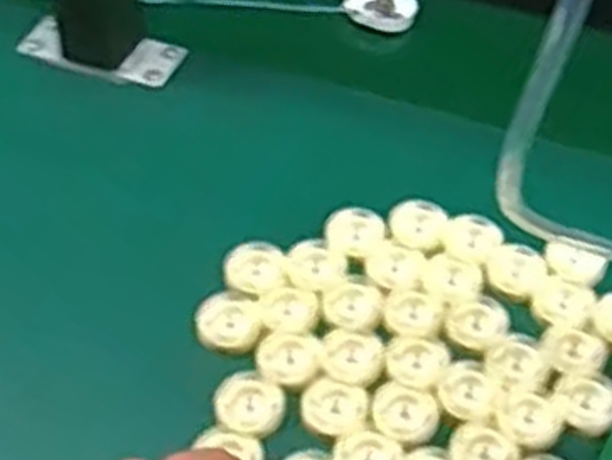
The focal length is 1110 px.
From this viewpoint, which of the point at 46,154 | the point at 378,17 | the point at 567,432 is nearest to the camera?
the point at 567,432

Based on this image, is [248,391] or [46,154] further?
[46,154]

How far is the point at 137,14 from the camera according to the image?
0.725 metres

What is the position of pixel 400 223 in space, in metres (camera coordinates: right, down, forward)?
(0.052, -0.004, 0.615)

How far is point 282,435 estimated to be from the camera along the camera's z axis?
1.743 feet

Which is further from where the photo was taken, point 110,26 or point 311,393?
point 110,26

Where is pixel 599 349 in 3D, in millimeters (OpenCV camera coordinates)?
(149, 61, 566)

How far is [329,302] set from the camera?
0.581 m

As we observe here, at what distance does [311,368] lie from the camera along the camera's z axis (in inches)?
21.75

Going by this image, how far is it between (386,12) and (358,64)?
0.049 meters

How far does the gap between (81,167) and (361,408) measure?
0.268 metres

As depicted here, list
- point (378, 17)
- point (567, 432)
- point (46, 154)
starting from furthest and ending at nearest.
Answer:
point (378, 17) > point (46, 154) > point (567, 432)

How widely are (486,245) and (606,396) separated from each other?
0.109 metres

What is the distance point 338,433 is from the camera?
53.1 cm

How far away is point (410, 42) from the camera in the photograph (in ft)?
2.536

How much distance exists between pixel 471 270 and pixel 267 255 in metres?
0.110

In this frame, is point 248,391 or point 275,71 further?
point 275,71

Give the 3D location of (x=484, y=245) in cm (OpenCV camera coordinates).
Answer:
(9.8, 0.8, 60.9)

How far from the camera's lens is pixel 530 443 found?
0.531m

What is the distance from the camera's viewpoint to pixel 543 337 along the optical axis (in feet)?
1.861

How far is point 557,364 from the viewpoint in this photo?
556 millimetres

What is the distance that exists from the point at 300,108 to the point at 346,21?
7.8 cm

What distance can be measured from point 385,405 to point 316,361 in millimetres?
41
